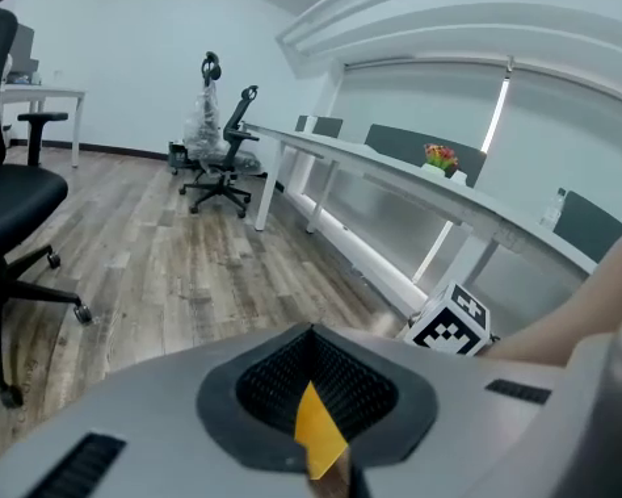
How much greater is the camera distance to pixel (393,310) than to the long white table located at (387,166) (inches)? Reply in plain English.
My estimate is 25.3 inches.
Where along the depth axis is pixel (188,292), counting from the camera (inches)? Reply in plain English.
About 30.8 inches.
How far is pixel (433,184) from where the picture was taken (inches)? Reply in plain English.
It's about 17.3 inches away.
